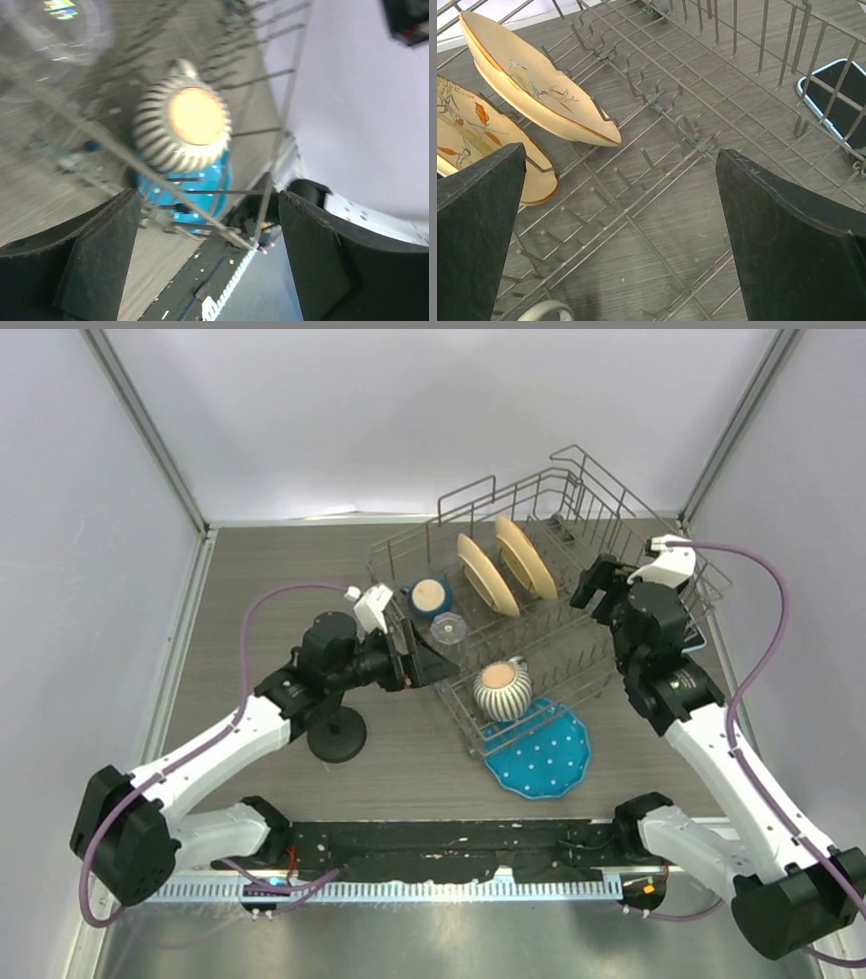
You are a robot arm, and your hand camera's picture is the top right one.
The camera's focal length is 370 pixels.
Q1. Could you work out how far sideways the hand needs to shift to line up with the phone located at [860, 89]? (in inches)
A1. Right by 10.8 in

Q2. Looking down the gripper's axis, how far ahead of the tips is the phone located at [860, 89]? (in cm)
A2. ~21.4 cm

